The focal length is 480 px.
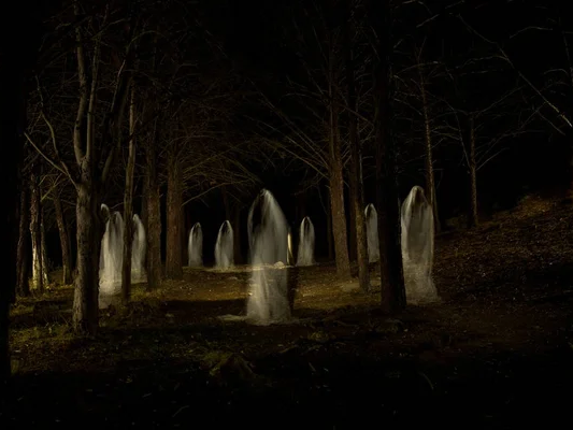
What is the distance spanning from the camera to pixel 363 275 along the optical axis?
47.6 ft

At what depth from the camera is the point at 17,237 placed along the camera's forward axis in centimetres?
1518

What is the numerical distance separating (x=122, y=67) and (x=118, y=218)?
2967 cm

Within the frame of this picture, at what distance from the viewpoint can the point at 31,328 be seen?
10.0 meters

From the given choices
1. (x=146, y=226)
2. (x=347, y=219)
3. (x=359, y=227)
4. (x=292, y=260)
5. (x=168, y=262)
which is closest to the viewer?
(x=359, y=227)

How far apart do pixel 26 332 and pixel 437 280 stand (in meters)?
11.2

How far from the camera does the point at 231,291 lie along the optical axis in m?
17.6

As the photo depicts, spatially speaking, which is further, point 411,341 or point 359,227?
point 359,227

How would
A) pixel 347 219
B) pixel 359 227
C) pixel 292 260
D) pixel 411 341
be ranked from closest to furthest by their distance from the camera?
pixel 411 341 < pixel 359 227 < pixel 292 260 < pixel 347 219

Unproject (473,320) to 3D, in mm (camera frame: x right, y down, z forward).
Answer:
(3466, 1964, 9061)

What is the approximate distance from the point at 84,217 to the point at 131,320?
3.21 meters

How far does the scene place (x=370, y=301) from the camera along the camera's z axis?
1286 centimetres

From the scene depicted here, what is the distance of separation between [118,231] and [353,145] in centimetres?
2810

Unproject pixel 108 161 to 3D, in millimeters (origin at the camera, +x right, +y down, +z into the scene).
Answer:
(-3442, -1026, 9228)

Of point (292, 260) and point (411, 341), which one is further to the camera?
point (292, 260)

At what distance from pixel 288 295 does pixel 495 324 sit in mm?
8493

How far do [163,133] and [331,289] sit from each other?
909 cm

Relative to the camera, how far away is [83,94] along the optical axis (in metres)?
9.14

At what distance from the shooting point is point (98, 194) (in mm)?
9137

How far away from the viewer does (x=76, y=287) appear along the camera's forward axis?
9.11 meters

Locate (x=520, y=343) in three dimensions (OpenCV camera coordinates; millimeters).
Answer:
(3476, 1907, 7272)

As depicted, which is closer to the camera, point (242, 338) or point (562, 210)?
point (242, 338)

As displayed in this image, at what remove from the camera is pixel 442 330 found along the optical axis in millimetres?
8446
